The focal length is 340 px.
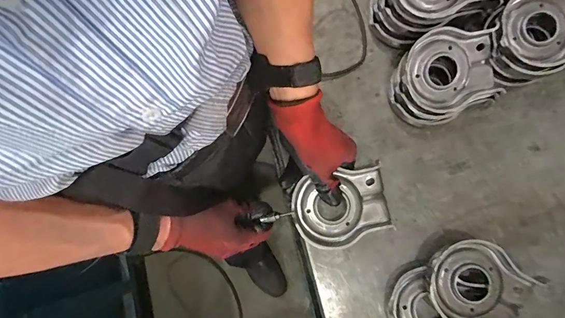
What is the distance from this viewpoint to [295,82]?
0.32 meters

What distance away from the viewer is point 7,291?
1.962 feet

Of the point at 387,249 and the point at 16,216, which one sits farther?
the point at 387,249

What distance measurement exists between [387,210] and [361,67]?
0.696ft

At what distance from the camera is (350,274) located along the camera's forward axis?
1.436ft

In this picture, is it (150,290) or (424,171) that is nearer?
(424,171)

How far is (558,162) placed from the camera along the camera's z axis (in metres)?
0.46

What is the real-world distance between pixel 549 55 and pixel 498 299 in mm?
318

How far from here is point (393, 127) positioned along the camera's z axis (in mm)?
476

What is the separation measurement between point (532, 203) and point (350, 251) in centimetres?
25.0

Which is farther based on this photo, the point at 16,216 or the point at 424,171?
the point at 424,171

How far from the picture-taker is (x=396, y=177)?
45.9cm

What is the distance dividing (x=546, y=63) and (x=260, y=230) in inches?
16.29

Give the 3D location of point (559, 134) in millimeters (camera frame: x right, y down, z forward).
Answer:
(385, -34, 469)

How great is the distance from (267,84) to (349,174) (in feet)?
0.56

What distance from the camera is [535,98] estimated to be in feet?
1.61

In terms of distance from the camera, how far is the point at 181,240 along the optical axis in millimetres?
381

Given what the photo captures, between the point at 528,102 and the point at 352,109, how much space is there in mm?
257

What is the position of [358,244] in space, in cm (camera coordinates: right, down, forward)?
(10.1, 11.3, 44.5)

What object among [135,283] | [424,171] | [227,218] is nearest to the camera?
[227,218]

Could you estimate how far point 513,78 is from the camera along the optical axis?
44.9 centimetres

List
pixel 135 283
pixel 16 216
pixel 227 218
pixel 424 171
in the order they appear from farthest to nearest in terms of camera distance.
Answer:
pixel 135 283
pixel 424 171
pixel 227 218
pixel 16 216

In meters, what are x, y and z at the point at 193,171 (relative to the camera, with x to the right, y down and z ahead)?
(-0.093, 0.013, 0.352)
